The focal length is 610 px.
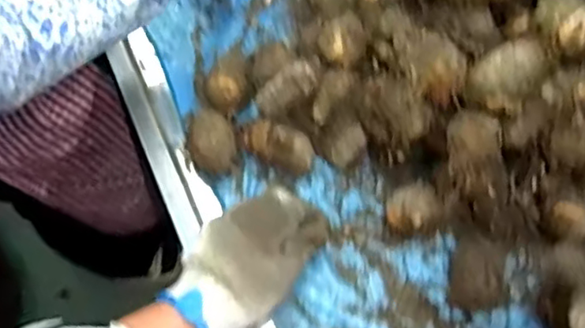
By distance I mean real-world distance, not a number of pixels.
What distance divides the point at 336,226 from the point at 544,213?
0.175m

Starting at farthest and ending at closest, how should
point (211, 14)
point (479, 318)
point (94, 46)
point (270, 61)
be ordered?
1. point (211, 14)
2. point (270, 61)
3. point (479, 318)
4. point (94, 46)

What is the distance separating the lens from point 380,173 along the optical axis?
55.9 centimetres

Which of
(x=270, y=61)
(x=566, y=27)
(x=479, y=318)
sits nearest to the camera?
(x=566, y=27)

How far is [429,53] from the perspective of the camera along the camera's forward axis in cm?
44.3

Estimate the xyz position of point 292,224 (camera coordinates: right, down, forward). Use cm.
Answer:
(0.0, 4.6, 48.7)

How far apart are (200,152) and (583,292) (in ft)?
1.051

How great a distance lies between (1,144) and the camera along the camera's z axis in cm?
59.7

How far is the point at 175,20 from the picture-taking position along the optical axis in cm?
63.4

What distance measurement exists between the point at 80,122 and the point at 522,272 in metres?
0.447

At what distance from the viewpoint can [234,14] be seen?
2.068 feet

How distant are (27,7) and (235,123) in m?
0.207

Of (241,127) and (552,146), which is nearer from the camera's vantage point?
(552,146)

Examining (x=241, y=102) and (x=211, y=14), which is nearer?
(x=241, y=102)

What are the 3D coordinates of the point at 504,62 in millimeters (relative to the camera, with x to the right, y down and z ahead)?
(154, -74, 434)

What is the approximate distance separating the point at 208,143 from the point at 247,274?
132mm

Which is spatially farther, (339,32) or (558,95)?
(339,32)

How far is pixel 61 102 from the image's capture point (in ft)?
1.933

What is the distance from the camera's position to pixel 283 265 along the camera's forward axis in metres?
0.481

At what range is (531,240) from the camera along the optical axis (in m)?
0.533

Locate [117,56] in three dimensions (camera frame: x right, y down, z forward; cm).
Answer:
(-17.3, -10.8, 59.4)

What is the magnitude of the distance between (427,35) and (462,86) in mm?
46

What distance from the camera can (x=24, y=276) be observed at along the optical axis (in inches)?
51.50
